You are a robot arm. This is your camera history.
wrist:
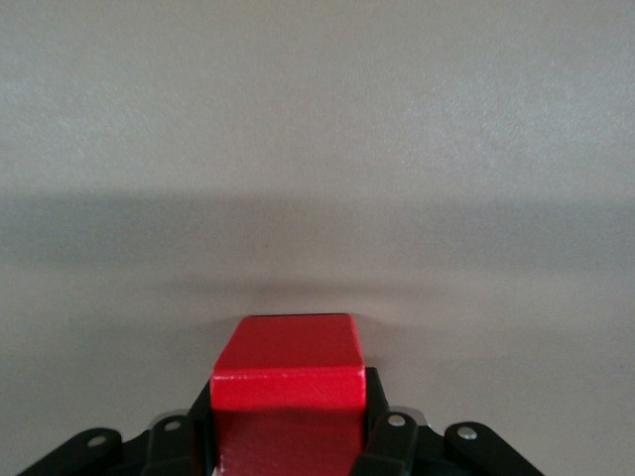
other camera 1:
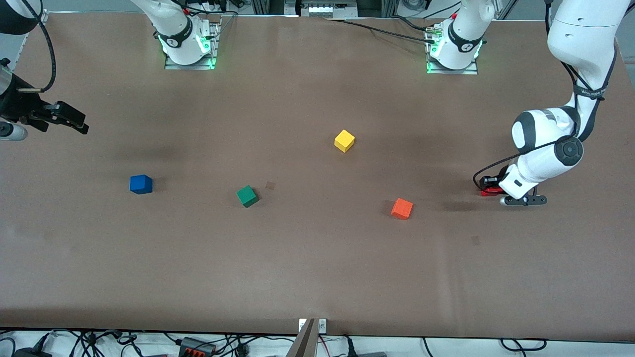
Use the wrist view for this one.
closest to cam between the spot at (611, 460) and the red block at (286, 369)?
red block at (286, 369)
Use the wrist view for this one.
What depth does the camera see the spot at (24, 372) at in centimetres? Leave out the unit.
16.4
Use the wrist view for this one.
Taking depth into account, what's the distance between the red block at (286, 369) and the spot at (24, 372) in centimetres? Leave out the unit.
12.4
